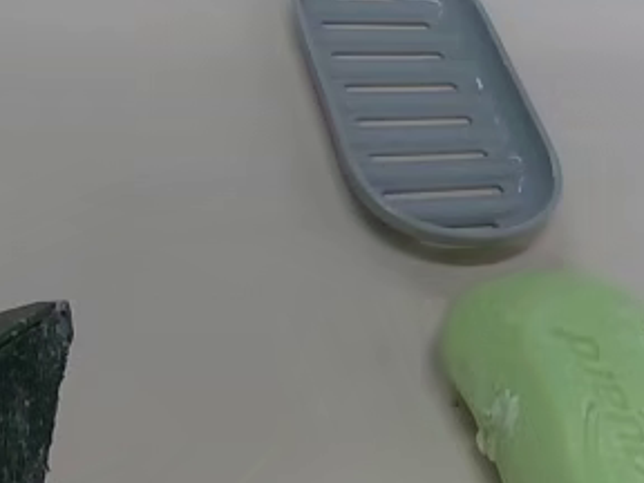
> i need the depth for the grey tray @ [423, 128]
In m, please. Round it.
~0.21 m.
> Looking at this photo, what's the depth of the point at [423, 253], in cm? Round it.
~19 cm.
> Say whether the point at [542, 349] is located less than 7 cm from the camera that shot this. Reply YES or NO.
NO.
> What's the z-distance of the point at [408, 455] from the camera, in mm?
~165 mm.
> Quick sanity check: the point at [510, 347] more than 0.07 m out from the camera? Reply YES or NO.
YES.
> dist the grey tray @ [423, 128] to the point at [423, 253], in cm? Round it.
~3 cm.
